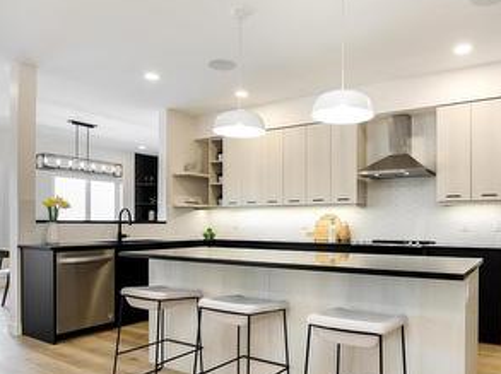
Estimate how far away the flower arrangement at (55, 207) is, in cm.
426.6
